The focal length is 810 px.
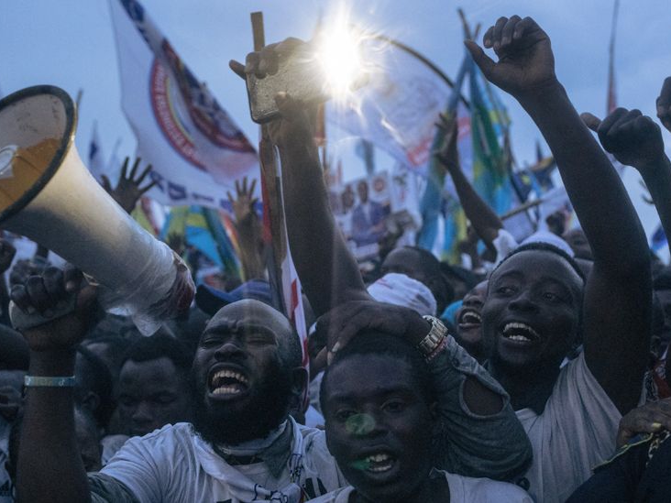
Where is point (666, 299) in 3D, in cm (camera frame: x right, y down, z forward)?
(180, 26, 435)

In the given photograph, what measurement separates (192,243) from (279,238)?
702cm

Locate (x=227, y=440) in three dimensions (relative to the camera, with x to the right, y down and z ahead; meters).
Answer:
(-0.37, 0.64, 2.76)

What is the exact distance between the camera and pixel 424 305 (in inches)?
180

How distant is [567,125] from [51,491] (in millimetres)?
1803

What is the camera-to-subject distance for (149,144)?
6.92 meters

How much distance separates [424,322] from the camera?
2481mm

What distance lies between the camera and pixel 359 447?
225cm

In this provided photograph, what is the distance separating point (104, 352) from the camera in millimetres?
4800

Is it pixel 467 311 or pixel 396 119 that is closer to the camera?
pixel 467 311

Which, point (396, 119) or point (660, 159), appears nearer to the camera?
point (660, 159)

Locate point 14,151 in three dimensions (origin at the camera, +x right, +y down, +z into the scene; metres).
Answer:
(-0.82, -0.26, 2.09)

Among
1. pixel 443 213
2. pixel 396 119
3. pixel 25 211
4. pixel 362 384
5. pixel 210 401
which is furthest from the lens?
pixel 443 213

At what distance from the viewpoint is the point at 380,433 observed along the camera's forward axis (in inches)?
88.9

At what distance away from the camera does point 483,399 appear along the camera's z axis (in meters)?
2.38

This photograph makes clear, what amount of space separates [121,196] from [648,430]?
376 centimetres

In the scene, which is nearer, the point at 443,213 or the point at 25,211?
the point at 25,211

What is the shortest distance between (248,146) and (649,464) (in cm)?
559

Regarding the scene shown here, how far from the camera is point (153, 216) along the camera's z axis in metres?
13.7

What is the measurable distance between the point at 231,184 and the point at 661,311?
4406 millimetres

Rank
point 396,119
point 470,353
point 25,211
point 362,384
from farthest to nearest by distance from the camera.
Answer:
point 396,119 > point 470,353 > point 362,384 > point 25,211

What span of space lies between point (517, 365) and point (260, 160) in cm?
135

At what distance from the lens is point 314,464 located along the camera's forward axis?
2.80m
